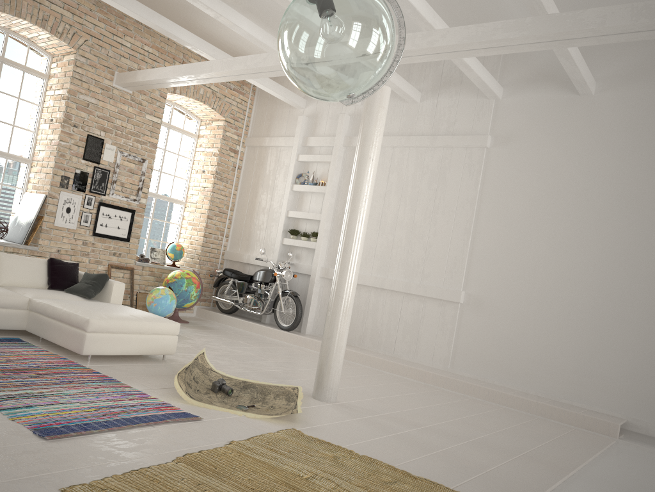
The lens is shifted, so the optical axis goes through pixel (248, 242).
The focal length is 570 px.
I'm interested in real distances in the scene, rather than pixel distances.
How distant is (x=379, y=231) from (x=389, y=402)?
142 inches

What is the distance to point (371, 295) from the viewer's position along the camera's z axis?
8961mm

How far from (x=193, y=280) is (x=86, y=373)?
460 centimetres

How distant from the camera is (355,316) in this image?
9089 millimetres

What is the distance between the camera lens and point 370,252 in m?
9.08

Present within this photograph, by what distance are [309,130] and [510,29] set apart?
540cm

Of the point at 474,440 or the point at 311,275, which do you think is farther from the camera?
the point at 311,275

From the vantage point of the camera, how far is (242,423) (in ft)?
13.8

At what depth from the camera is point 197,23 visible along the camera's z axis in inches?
358

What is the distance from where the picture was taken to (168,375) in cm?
534

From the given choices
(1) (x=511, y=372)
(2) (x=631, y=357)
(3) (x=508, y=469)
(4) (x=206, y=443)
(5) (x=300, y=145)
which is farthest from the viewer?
(5) (x=300, y=145)

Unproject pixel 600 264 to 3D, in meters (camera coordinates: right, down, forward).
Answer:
(4.34, 0.26, 7.04)

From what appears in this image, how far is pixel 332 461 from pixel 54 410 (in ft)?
6.05

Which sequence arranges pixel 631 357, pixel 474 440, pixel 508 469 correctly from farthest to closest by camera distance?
pixel 631 357
pixel 474 440
pixel 508 469

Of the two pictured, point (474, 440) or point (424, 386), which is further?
point (424, 386)

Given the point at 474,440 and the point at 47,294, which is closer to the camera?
the point at 474,440

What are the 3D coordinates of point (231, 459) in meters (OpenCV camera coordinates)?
(-0.11, 1.29, 3.40)

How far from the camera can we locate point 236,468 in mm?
3266

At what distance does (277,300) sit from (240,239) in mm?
1807

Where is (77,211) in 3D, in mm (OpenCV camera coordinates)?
(-2561, -478, 8533)

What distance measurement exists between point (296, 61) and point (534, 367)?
6.55 meters

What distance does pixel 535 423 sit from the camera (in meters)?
6.33

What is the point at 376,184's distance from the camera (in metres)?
9.19
